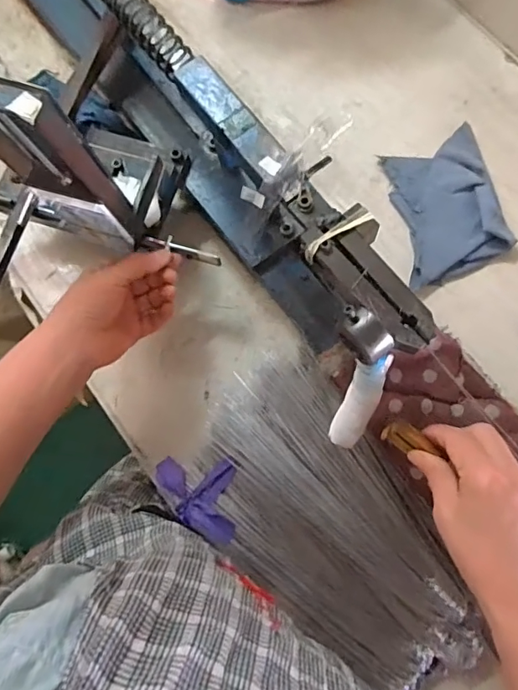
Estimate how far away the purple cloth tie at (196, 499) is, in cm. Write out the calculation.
Edge pixels: (223, 459), (223, 546)
True size ~ 7.9 cm
Apparent size = 546 - 459 = 87 px
Focal length ~ 490 px
Depth = focal length * true size / apparent size = 490 * 7.9 / 87 = 44.5 cm
